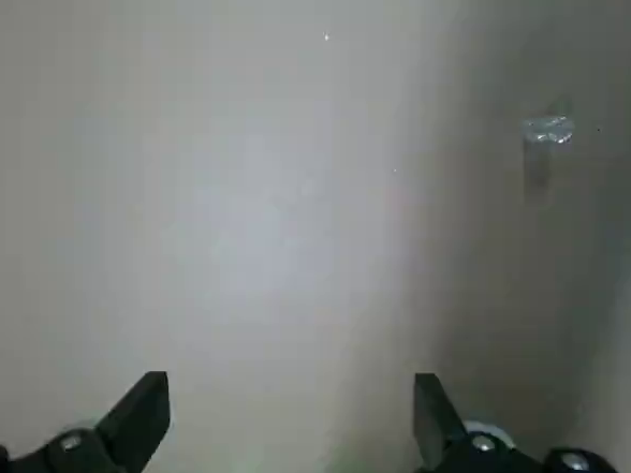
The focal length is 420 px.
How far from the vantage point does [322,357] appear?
0.639 meters

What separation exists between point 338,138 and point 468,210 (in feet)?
0.666

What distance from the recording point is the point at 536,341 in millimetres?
597

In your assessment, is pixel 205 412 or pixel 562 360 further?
pixel 205 412

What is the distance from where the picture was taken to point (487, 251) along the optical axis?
22.68 inches

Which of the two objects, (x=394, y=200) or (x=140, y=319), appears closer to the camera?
(x=394, y=200)

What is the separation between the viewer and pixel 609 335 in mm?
582

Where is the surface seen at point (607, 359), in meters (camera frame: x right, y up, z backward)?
(0.419, -0.177, -0.586)

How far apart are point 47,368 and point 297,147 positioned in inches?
21.40

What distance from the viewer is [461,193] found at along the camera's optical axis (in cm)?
56.6

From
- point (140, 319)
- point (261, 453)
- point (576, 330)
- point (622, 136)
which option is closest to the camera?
point (622, 136)

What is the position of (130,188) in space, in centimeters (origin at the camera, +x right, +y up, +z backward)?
(-26.4, 6.9, -59.3)

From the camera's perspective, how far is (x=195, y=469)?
27.97 inches

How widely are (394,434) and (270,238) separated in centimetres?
37.5

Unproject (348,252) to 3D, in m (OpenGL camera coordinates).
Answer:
(0.047, -0.023, -0.598)

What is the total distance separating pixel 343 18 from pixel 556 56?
0.269 metres

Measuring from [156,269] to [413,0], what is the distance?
50.9cm

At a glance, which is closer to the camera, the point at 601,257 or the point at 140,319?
the point at 601,257

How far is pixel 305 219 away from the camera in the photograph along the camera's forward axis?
0.594m

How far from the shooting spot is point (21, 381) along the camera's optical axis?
2.237 ft

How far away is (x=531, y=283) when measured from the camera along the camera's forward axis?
0.577 metres

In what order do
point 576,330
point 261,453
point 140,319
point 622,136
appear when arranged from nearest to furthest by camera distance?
point 622,136 → point 576,330 → point 140,319 → point 261,453

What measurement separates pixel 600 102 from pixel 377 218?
31.5cm
